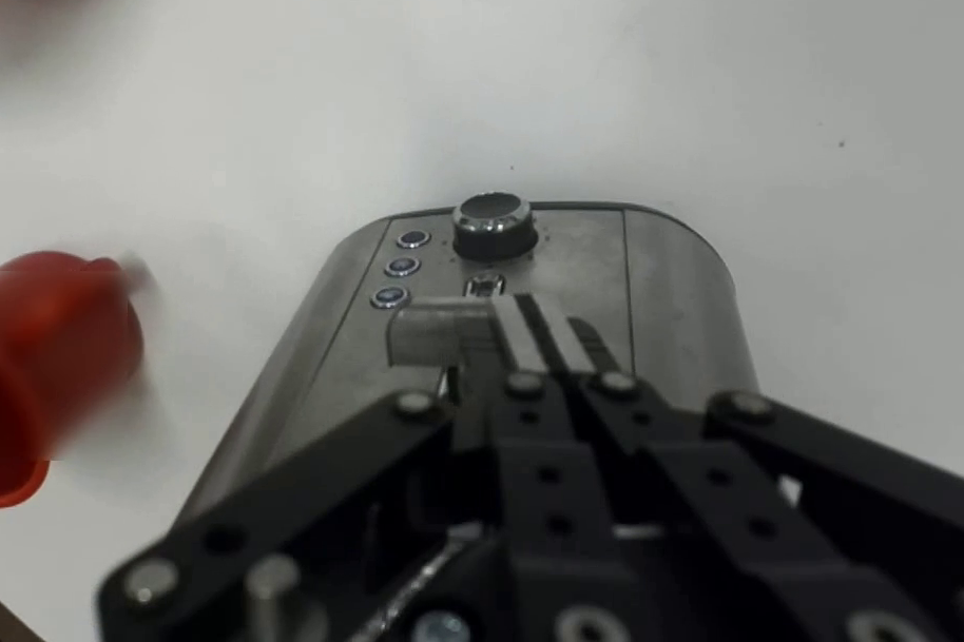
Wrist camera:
- Compute the depth of the knob in camera coordinates. (in metres) Answer in JSON.
- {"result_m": 0.244}
- how wide would u say the knob is
(in metres) Answer in JSON.
- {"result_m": 0.025}
